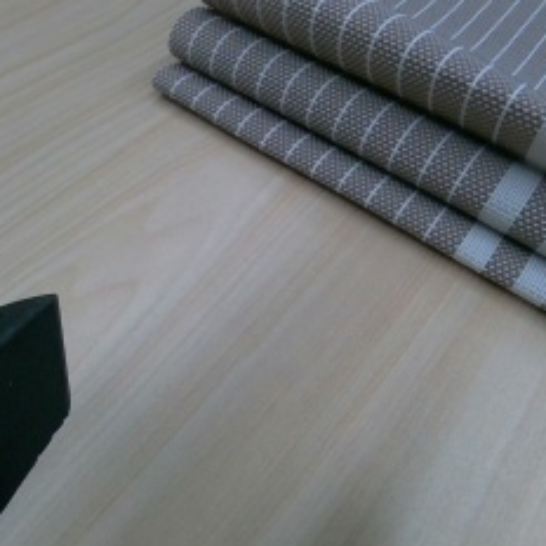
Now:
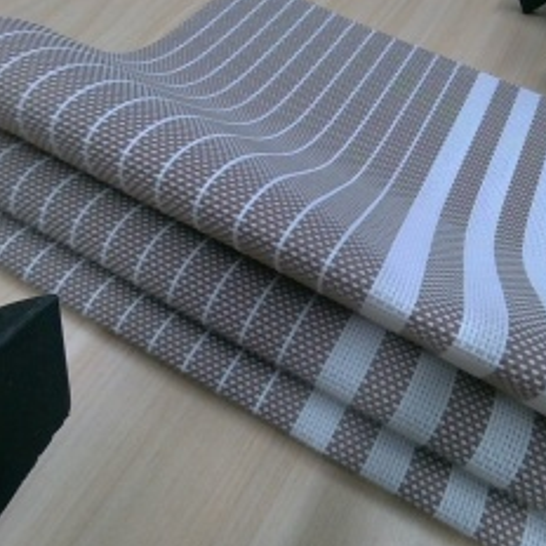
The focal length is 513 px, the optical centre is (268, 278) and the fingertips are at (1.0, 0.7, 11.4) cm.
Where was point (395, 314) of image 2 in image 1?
out of view
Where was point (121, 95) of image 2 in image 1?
out of view
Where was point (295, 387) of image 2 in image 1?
[461, 218]
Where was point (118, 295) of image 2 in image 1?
[315, 146]
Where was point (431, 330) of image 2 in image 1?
out of view
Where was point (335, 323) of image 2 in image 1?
[500, 166]
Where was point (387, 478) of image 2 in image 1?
[536, 291]
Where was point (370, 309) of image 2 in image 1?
[545, 134]
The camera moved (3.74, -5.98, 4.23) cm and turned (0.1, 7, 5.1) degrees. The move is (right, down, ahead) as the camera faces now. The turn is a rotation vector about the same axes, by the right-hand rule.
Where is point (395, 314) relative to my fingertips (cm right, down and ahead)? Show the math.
In image 1: out of view, so can't triangulate
Depth by eye ~ 12.7 cm
Right of the camera = (x - centre x) * depth / focal length = (395 - 268) * 12.7 / 513 = 3.1 cm
Down from the camera = (y - centre y) * depth / focal length = (314 - 278) * 12.7 / 513 = 0.9 cm
From the fingertips = (right, down, depth) - fingertips = (3.1, 0.9, 12.7) - (1.0, 0.7, 11.4) = (2.1, 0.2, 1.3) cm
Between the fingers? maybe
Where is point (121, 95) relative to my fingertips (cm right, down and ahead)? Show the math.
In image 1: out of view, so can't triangulate
Depth by eye ~ 16.3 cm
Right of the camera = (x - centre x) * depth / focal length = (121 - 268) * 16.3 / 513 = -4.7 cm
Down from the camera = (y - centre y) * depth / focal length = (95 - 278) * 16.3 / 513 = -5.8 cm
From the fingertips = (right, down, depth) - fingertips = (-4.7, -5.8, 16.3) - (1.0, 0.7, 11.4) = (-5.7, -6.5, 4.9) cm
Between the fingers? no
